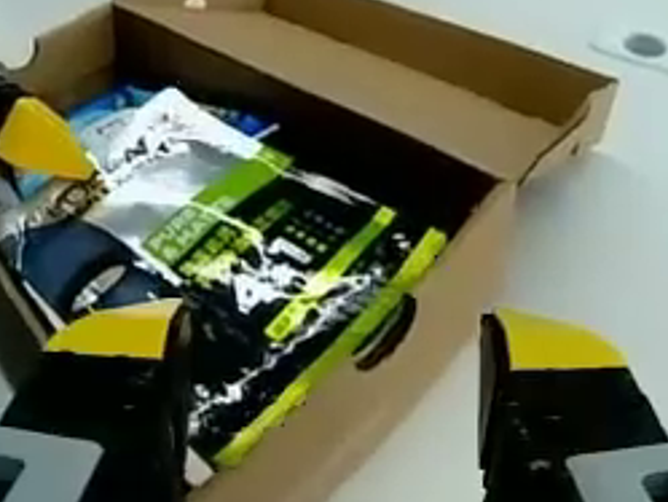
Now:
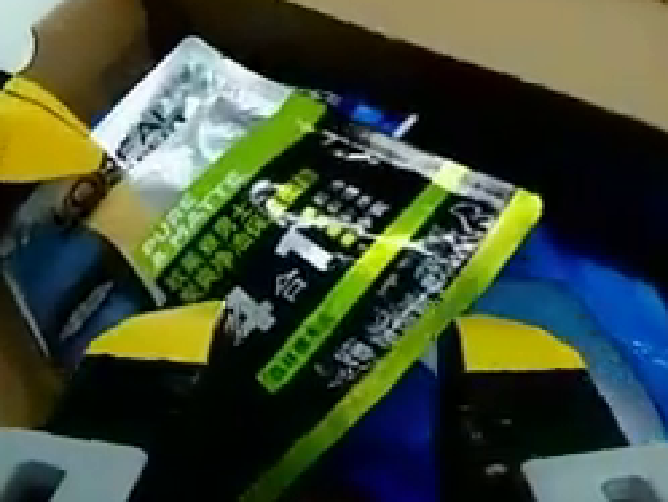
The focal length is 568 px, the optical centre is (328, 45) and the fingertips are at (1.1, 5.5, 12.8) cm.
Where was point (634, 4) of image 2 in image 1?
[464, 95]
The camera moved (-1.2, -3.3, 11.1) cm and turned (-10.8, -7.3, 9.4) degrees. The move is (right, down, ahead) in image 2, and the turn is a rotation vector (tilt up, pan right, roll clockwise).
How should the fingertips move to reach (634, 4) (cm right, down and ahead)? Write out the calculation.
Match in image 1: (464, 95)
Lens distortion: too large to triangulate
Estimated depth: about 22.2 cm
Right of the camera: about 13.3 cm
Down from the camera: about -1.8 cm
From the fingertips = (right, down, depth) - fingertips = (13.3, -1.8, 22.2) - (1.1, 5.5, 12.8) = (12.2, -7.3, 9.4) cm
Is that point where the fingertips would close? no
